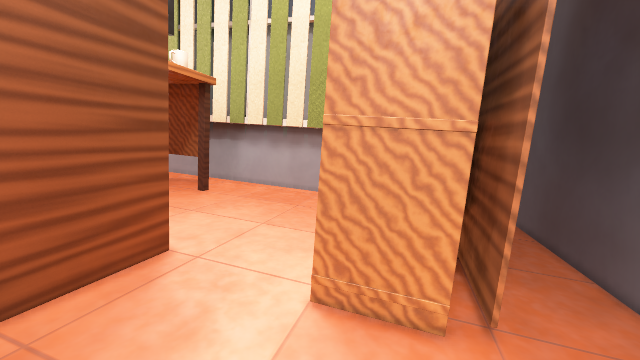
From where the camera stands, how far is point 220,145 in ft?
7.558

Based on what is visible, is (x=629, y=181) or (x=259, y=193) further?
(x=259, y=193)

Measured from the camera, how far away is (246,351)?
0.485m

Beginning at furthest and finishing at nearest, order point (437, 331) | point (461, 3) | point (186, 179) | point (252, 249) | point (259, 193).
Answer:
point (186, 179)
point (259, 193)
point (252, 249)
point (437, 331)
point (461, 3)

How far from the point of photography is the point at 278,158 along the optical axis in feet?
7.049

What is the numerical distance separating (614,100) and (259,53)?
193.8 cm

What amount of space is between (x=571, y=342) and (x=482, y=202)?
332mm

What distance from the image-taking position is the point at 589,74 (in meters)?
1.016

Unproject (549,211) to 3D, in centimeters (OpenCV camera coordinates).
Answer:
(100.3, 13.8, 117.8)

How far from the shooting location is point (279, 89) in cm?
199.8

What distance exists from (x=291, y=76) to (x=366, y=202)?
1623 mm

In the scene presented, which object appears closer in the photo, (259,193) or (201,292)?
(201,292)

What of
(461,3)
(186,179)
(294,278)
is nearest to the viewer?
(461,3)

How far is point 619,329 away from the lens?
0.631 meters

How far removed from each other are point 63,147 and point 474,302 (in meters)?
1.028

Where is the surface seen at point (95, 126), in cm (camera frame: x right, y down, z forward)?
(-52.0, -12.4, 62.5)

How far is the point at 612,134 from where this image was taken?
0.865 m

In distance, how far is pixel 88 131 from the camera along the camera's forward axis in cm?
61.2

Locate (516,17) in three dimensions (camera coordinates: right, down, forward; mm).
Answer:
(427, -353, 586)

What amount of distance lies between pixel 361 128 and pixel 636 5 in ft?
3.350

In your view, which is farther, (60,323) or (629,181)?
(629,181)

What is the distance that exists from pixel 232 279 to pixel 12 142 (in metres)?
0.524

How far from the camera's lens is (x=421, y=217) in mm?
548
